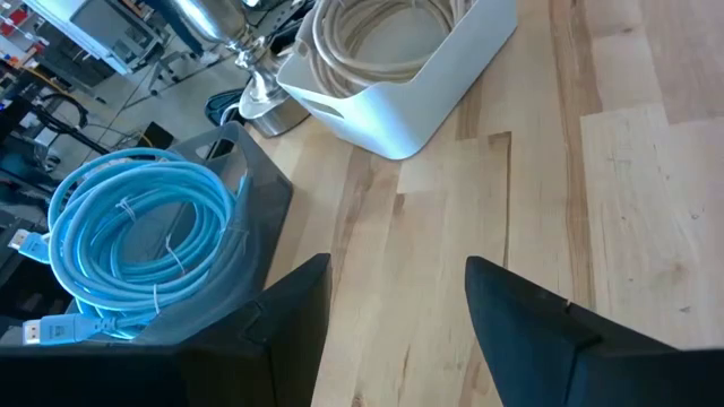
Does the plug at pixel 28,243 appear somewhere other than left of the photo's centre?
no
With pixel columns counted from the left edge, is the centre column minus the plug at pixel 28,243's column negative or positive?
positive
